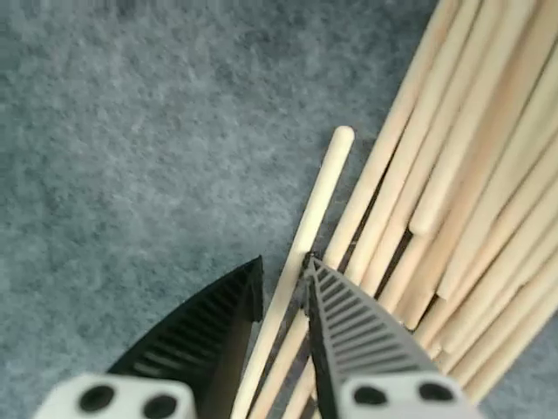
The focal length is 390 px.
Query: What's the camera depth reading for the point at x=192, y=46? [centimetres] A rough figure will do.
Result: 11 cm
Query: Which is closer to where the photo was taken from, the point at x=104, y=45 or the point at x=165, y=279?
Result: the point at x=104, y=45
Query: What distance is the point at x=248, y=219 from the camera at? [centimetres] A rough figure will do.
Result: 12 cm
Query: Kindly provide the distance between the point at x=192, y=46 and the point at x=11, y=219. [centimetres] A rough figure will do.
Result: 8 cm
Query: Which is farther out, the point at x=275, y=396 or the point at x=230, y=26?
Result: the point at x=275, y=396
Query: what is distance of the point at x=11, y=219 to the camera
[centimetres] A rough figure will do.
Result: 13 cm
Query: What is the true 3D distance from the point at x=165, y=279 to the point at x=248, y=219? [centimetres] A rough figure will do.
Result: 4 cm
